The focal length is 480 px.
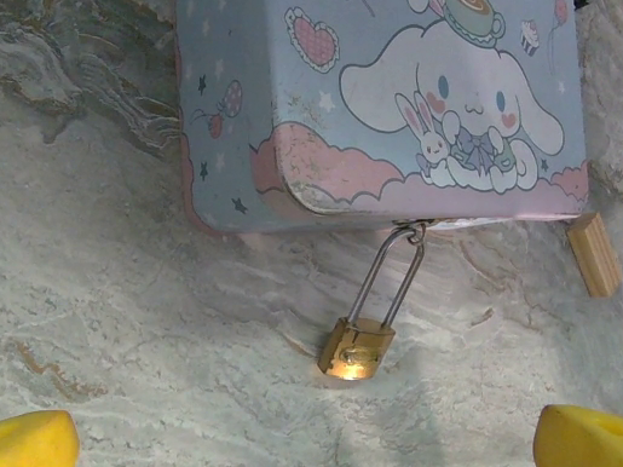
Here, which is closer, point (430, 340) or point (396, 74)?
point (396, 74)

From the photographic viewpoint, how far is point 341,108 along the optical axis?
0.141 metres

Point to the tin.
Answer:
(267, 88)

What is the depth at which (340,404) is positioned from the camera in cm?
22.2

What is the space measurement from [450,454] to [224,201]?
0.201m

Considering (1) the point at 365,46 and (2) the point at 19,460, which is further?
(1) the point at 365,46

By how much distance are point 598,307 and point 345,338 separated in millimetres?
279

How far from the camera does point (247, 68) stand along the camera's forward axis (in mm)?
139

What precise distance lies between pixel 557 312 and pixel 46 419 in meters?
0.347

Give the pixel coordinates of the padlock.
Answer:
[357,346]

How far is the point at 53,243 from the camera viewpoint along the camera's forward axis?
0.518ft

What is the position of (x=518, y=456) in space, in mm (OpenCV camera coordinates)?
(133, 143, 300)

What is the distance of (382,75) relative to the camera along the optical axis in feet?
0.501

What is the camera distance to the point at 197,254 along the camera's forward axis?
0.617 ft

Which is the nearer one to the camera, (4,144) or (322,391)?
(4,144)

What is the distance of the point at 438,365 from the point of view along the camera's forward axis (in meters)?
0.264

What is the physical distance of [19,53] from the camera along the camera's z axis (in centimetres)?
15.9

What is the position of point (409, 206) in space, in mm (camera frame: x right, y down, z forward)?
(31, -9, 153)

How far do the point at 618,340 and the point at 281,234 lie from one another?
339 millimetres
